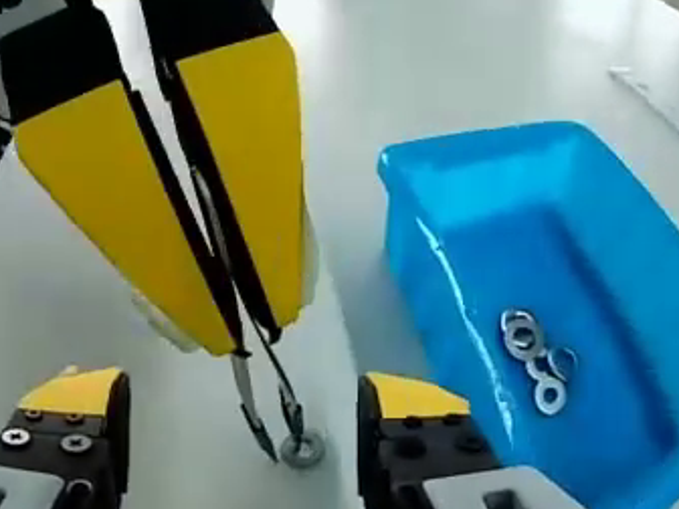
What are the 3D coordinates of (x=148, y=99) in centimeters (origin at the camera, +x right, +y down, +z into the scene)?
(-14.9, -12.1, 29.8)

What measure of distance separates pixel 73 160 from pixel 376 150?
0.708 feet

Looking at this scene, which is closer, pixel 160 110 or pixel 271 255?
pixel 271 255

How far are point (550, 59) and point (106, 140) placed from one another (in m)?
0.43

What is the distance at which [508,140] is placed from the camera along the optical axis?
0.19 m

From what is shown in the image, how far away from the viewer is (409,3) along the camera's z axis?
0.45 m

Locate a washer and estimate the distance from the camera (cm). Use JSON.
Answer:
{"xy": [302, 451], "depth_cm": 14.4}

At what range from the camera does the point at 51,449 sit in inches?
2.57

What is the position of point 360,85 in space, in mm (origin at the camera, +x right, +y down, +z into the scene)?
(19, -127, 308)

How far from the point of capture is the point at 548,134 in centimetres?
19.1

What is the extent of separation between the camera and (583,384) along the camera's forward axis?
0.519ft

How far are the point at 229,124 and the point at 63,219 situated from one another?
202mm

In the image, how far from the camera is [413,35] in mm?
379

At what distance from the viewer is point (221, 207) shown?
6.6 centimetres

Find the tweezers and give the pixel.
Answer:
[287, 406]

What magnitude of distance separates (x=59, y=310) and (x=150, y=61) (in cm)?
28.0

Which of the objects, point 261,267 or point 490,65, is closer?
point 261,267

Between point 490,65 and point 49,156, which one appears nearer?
point 49,156

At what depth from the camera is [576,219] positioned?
0.21 meters
